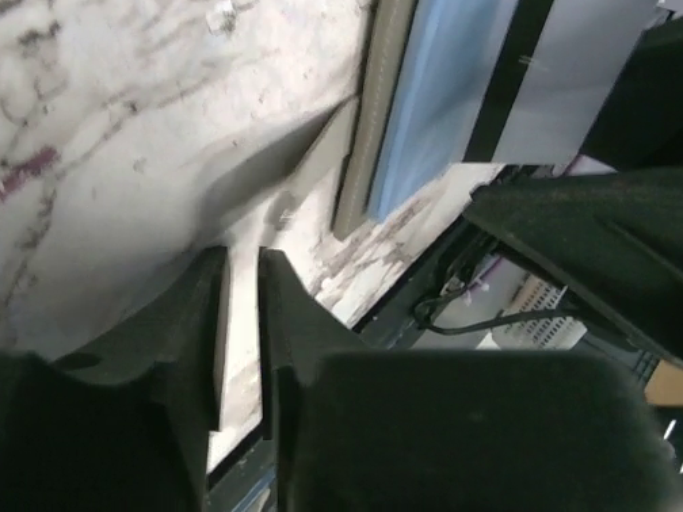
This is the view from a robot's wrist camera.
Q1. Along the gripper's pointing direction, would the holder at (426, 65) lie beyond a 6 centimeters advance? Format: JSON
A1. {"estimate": false}

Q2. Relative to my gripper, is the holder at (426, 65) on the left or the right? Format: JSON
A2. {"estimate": "right"}

